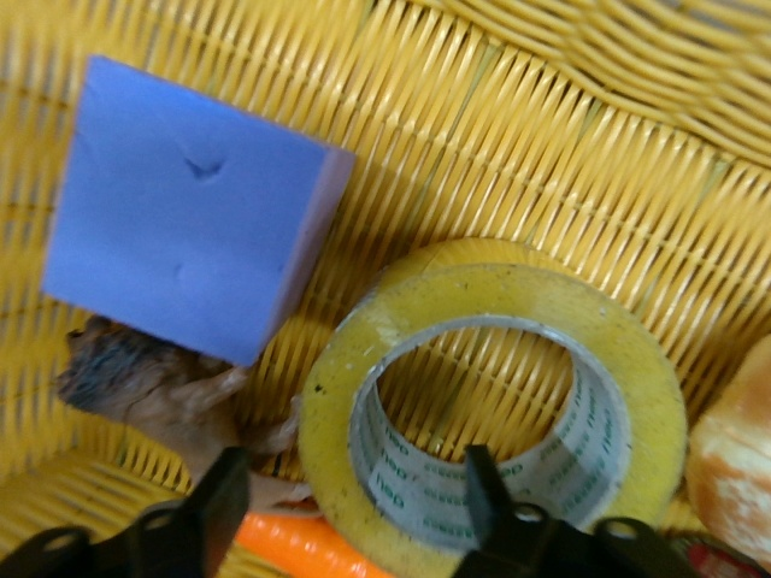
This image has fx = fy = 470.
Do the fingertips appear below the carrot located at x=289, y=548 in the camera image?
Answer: No.
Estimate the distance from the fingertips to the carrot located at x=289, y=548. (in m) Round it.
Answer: About 0.05 m.
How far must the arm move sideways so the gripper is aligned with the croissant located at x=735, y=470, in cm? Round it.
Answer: 12 cm right.
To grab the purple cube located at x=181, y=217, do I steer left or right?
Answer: Left.
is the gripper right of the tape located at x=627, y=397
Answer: No.
